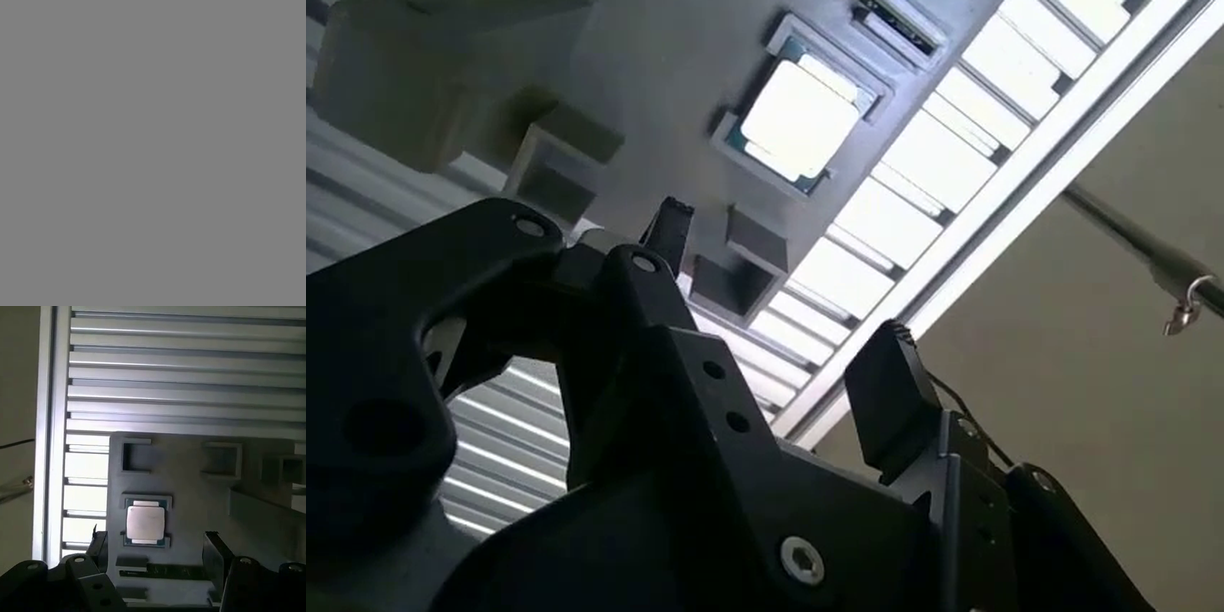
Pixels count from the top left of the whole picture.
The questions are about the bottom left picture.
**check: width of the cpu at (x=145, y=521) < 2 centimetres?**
No

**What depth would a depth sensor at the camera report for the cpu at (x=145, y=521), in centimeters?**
28.3

